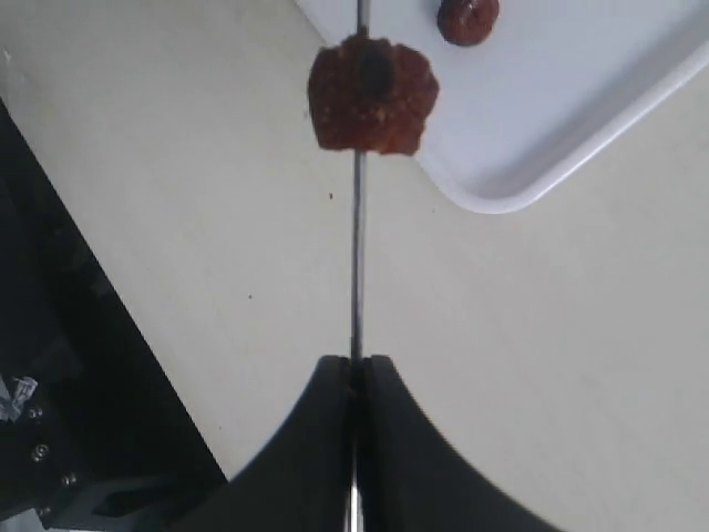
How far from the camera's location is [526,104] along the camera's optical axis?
23.5cm

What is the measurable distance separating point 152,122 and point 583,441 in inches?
11.92

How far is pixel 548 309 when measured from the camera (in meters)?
0.236

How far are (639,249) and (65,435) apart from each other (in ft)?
1.177

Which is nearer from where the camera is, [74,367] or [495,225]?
[495,225]

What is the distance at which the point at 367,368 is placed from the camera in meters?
0.109

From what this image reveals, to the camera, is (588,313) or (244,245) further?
(244,245)

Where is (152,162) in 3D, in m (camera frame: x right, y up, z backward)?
(-0.130, 0.054, -0.354)

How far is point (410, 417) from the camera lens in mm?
89

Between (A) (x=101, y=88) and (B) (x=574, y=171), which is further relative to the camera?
(A) (x=101, y=88)

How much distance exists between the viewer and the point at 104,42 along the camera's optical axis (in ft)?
1.218

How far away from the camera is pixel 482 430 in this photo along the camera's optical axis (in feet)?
0.831

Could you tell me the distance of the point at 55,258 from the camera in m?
0.499

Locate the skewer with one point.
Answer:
[358,255]

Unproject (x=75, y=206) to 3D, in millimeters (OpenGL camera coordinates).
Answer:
(-199, 28, -394)

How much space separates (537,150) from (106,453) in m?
0.339

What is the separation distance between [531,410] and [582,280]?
6.2cm

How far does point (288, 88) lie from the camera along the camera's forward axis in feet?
0.982
